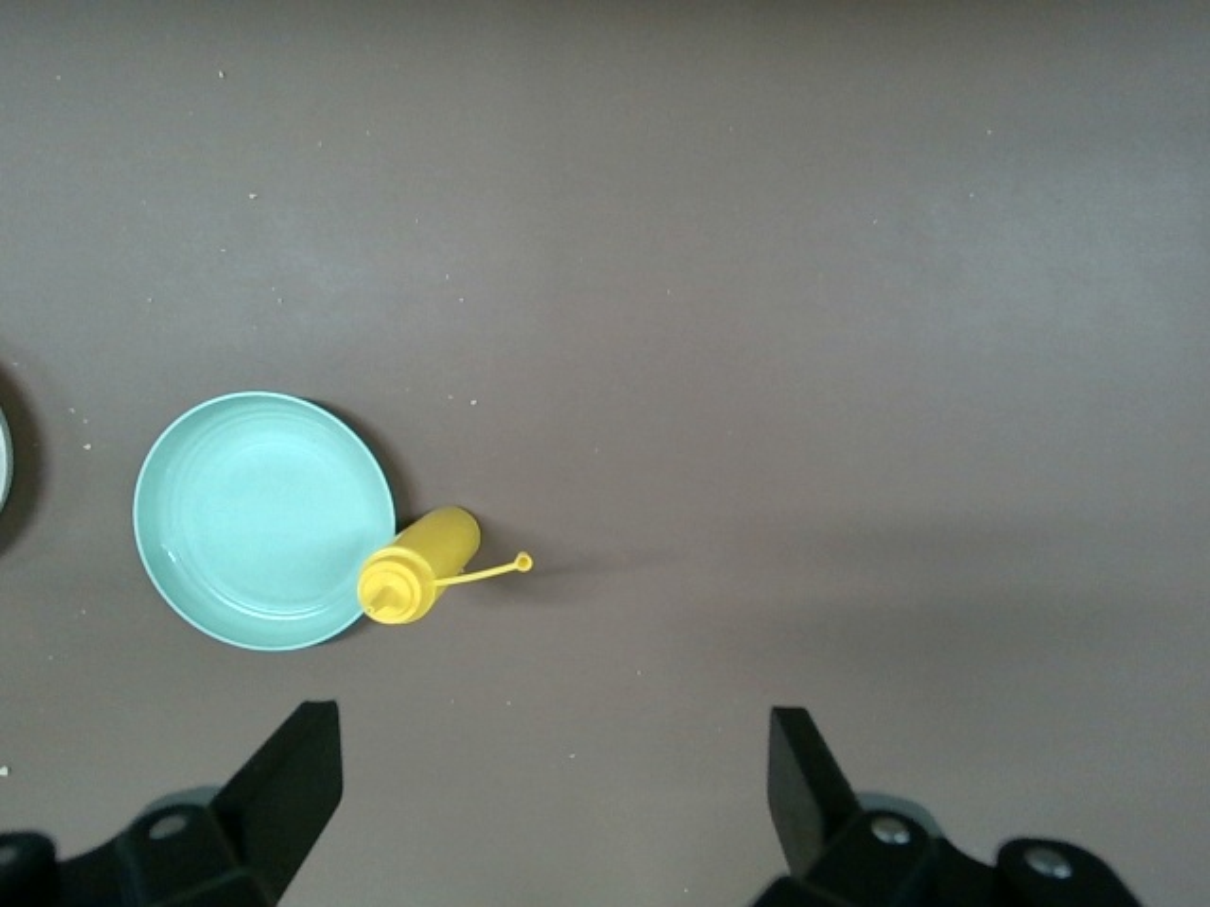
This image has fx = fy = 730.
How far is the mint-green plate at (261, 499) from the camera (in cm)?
57.2
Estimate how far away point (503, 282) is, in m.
0.544
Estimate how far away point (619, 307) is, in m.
0.545
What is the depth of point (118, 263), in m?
0.547
